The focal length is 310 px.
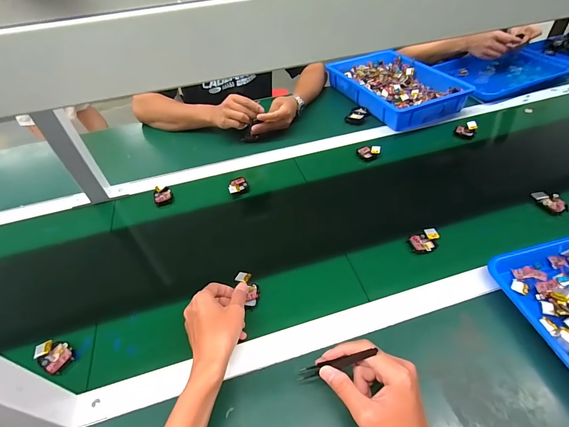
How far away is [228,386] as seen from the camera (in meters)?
0.40

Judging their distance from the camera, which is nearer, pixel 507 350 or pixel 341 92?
pixel 507 350

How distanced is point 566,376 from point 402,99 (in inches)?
27.74

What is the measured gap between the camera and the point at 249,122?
759 mm

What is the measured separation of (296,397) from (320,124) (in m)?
0.64

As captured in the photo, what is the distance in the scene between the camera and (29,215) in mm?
666

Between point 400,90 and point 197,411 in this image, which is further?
point 400,90

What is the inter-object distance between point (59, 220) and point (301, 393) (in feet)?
1.98

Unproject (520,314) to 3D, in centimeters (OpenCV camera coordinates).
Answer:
(31.7, 13.6, 41.4)

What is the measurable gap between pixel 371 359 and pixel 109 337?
375mm

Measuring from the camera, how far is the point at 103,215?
0.67 m

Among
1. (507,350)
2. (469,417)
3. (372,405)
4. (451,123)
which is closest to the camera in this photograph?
(372,405)

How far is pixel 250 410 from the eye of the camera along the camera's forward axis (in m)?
0.38

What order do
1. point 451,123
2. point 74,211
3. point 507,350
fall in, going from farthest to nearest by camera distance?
1. point 451,123
2. point 74,211
3. point 507,350

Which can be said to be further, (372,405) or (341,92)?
(341,92)

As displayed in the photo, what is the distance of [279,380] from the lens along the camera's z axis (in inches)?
15.91

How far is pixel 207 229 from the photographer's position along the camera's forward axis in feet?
2.97

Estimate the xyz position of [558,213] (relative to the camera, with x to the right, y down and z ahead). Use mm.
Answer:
(501, 0, 563)

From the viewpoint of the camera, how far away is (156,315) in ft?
1.60

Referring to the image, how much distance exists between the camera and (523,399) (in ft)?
1.21

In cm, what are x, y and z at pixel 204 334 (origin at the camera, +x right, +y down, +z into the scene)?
(-9.6, 14.6, 37.7)

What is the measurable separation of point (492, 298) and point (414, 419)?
236mm

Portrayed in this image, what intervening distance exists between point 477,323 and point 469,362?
0.06 meters
